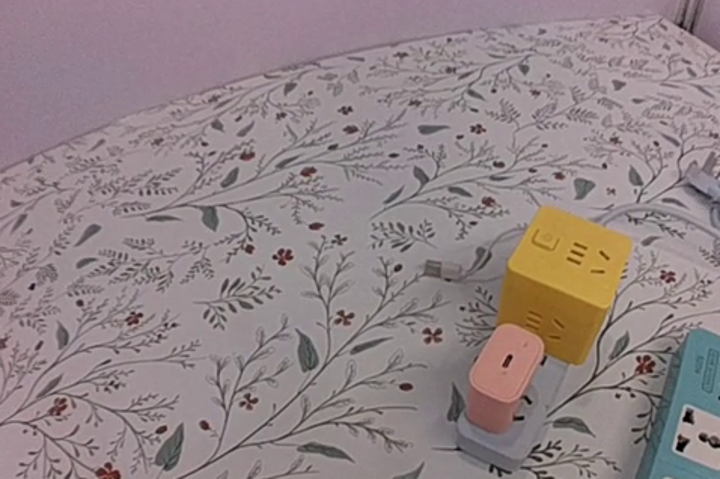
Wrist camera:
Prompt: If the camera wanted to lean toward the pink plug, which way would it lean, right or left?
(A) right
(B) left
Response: A

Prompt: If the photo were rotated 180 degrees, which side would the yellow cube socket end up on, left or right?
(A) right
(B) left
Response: B

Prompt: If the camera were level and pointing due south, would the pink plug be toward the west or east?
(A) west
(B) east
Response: A

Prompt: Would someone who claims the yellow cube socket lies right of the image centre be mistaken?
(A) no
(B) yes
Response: A

